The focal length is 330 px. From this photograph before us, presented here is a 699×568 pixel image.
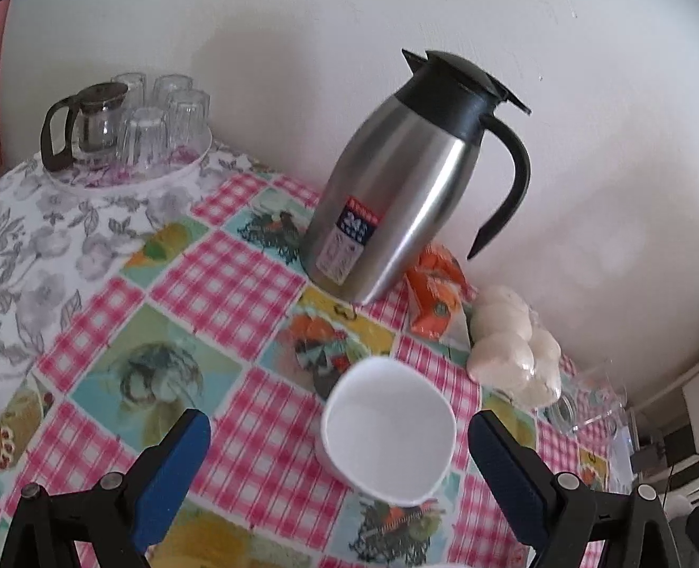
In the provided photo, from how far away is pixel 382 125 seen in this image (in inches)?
10.04

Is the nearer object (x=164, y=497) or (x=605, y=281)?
(x=164, y=497)

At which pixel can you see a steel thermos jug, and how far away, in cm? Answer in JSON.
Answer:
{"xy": [407, 181], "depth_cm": 26.9}

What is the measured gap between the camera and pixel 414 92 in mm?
235

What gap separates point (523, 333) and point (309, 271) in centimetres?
26.7

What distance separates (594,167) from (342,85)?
0.377 meters

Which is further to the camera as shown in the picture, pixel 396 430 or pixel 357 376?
pixel 396 430

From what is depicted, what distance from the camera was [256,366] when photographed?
27.2cm

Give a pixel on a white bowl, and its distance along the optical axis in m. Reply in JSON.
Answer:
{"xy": [389, 438], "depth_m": 0.274}

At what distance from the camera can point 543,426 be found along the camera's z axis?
37.5 centimetres

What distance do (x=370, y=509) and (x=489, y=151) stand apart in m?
0.452

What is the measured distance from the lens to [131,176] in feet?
1.090

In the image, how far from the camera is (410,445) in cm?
26.0

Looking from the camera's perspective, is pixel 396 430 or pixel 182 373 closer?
pixel 182 373

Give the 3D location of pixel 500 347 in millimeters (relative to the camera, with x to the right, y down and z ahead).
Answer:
(171, 67, 331)

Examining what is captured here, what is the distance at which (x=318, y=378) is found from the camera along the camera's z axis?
0.951 feet

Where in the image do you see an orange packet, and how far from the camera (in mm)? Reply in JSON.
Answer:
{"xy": [437, 292], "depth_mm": 371}

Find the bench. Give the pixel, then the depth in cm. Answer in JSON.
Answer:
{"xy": [244, 287], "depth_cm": 31.8}

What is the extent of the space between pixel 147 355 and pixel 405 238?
10.13 inches

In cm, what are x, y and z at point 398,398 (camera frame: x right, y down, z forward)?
(4.4, 9.9, 26.8)

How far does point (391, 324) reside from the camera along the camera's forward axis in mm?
371
